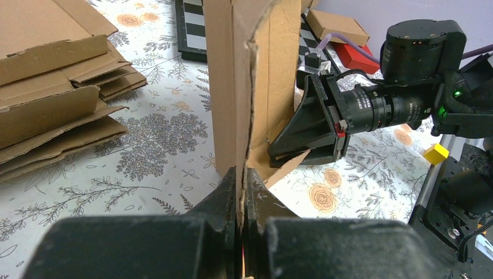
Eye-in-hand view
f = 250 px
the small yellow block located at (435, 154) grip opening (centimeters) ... 3.3
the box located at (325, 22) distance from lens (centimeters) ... 55.8
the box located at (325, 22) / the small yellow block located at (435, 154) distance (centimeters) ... 35.1
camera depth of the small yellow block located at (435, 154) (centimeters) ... 43.9
